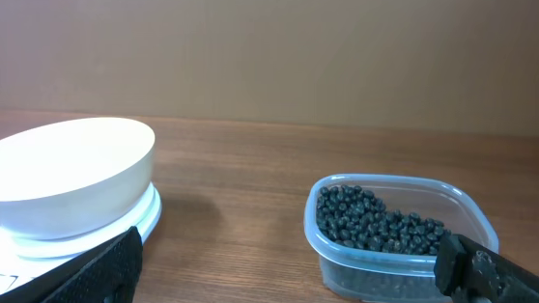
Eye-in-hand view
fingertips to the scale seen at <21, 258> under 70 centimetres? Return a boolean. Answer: True
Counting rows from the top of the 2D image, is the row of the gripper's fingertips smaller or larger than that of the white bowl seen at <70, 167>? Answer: Larger
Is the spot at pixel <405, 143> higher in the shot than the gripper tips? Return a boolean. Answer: True
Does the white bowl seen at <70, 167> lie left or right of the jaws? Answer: left
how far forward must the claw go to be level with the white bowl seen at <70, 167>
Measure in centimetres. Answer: 24.9
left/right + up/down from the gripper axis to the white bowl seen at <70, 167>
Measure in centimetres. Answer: left by 27.0, down by 12.1
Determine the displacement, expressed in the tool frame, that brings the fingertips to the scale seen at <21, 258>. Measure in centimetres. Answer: left by 25.4, down by 15.4, forward by 14.0
